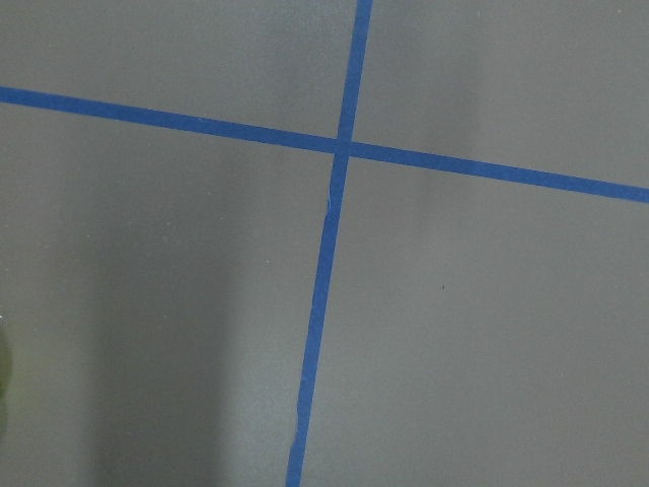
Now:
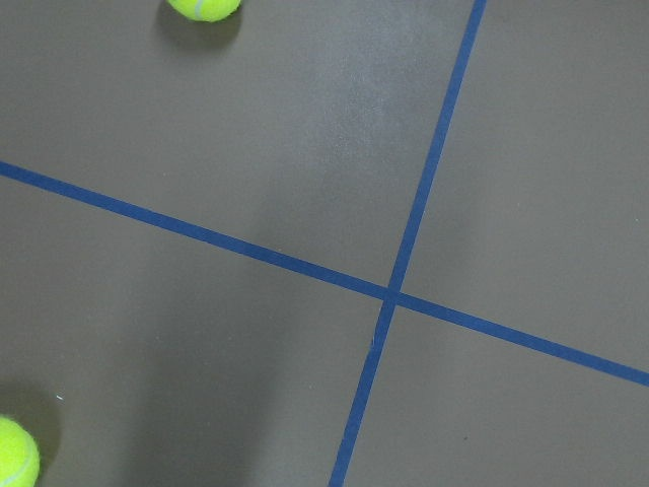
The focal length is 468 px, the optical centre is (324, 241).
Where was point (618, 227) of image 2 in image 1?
[597, 24]
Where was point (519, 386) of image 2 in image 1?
[496, 223]
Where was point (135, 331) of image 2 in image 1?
[61, 233]
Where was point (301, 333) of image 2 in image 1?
[247, 205]
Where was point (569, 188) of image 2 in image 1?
out of view
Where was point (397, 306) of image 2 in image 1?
[350, 158]
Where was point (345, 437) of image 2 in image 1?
[314, 306]
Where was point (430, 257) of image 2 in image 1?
[381, 94]
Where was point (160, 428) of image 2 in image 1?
[115, 329]
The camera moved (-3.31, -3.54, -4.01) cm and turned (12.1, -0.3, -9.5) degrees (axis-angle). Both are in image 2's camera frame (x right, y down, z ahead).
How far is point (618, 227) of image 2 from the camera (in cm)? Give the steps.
Match in image 1: (597, 24)
Lens distortion: small
Without the rotation = (597, 24) rotated by (-12.1, 0.3, 9.5) degrees = (606, 178)
Disparity in y = 178 − 227 = -49 px
Pixels from centre = 178 − 241 = -63 px
Depth = (focal length × move down − pixels from centre × move ahead) ÷ disparity = (468 × (-3.54) − (-63) × (-4.01)) ÷ (-49) = (-1656.72 − 252.63) ÷ (-49) = -1909.35 ÷ (-49) = 39.0 cm
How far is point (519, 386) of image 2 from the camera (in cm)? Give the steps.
Match in image 1: (496, 223)
Lens distortion: small
Without the rotation = (496, 223) rotated by (-12.1, 0.3, 9.5) degrees = (495, 352)
Disparity in y = 352 − 386 = -34 px
Pixels from centre = 352 − 241 = 111 px
Depth = (focal length × move down − pixels from centre × move ahead) ÷ disparity = (468 × (-3.54) − 111 × (-4.01)) ÷ (-34) = (-1656.72 − (-445.11)) ÷ (-34) = -1211.61 ÷ (-34) = 35.6 cm
